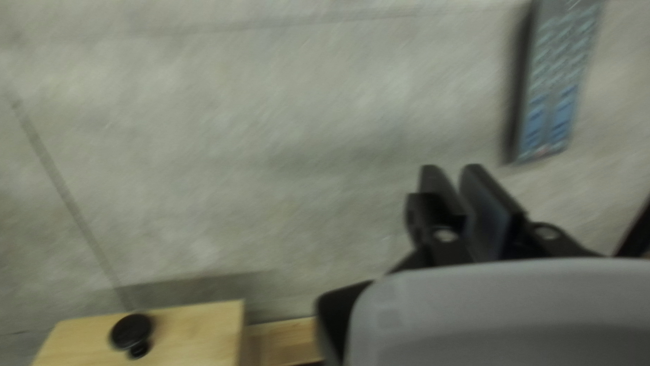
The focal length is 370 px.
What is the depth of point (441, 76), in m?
0.303
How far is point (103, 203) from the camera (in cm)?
34.5
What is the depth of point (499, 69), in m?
0.305
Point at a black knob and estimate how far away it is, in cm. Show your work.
Pixel: (130, 330)
Edges: (110, 332), (150, 338)
Size in pixels = sqrt((150 - 110)^2 + (338 - 332)^2) = 40 px
True size ≈ 3.2 cm
Distance = focal length * true size / size in pixels = 370 * 3.2 / 40 = 29.6 cm
